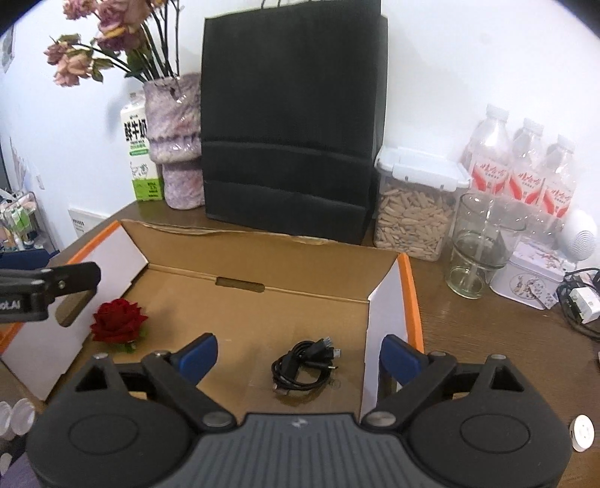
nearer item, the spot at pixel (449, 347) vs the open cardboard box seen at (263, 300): spot at pixel (449, 347)
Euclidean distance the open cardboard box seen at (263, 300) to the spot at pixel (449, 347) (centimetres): 19.8
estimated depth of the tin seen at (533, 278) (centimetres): 26.2
